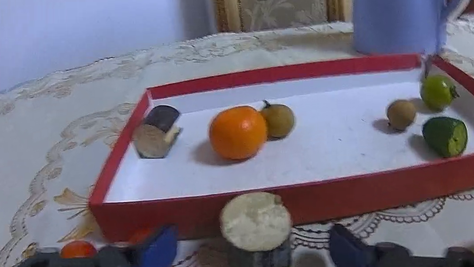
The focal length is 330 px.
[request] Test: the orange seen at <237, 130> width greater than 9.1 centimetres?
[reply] Nope
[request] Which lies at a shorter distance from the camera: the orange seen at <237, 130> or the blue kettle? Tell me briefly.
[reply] The orange, I think.
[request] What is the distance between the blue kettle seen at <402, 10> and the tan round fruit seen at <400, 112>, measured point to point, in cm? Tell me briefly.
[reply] Around 22.8 centimetres.
